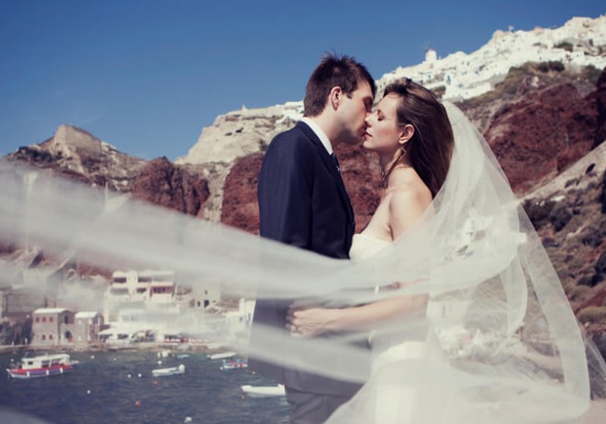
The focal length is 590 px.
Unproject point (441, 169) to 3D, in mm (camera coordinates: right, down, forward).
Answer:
(543, -167, 2316)

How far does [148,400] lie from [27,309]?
19.2m

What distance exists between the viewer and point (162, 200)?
2287 inches

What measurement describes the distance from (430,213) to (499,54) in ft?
254

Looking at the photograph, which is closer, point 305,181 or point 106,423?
point 305,181

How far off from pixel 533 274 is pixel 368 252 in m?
0.67

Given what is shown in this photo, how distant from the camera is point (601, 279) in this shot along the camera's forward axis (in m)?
18.9

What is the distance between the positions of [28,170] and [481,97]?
59176 millimetres

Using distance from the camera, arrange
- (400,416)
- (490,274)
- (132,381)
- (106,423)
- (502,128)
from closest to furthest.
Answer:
(400,416) → (490,274) → (106,423) → (132,381) → (502,128)

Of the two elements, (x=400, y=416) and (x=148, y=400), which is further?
(x=148, y=400)

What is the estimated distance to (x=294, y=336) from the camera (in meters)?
1.96

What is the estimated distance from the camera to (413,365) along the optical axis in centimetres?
193

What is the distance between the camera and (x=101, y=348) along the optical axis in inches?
518

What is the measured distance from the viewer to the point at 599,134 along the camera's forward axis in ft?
123

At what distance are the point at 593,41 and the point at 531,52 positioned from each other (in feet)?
30.4

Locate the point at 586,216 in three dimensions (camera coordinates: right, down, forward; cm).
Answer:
(1247, 20, 2608)

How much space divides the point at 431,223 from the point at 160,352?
38491 mm

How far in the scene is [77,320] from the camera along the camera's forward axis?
9.44 feet

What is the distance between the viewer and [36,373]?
18.1 metres

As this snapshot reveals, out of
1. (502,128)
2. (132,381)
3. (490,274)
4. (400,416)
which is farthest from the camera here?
(502,128)

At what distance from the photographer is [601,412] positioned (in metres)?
2.42

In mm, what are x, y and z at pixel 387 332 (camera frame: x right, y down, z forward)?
(290, 411, 2010)
